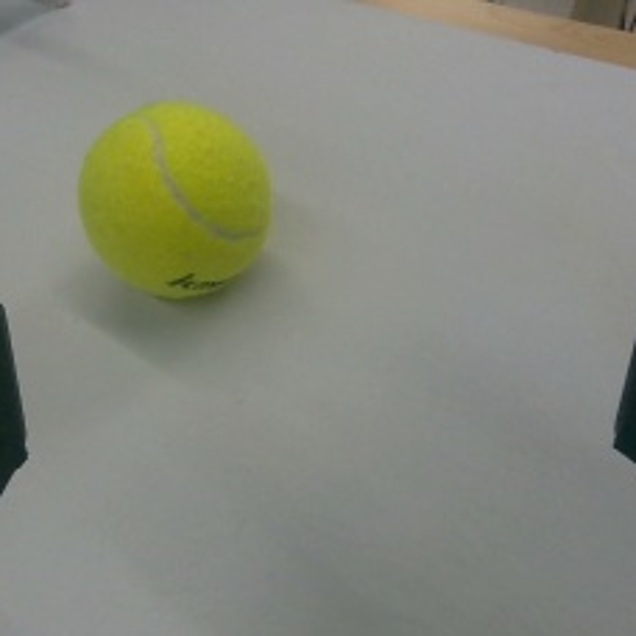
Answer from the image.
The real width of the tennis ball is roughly 63 millimeters.
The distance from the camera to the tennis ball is 184 millimeters.
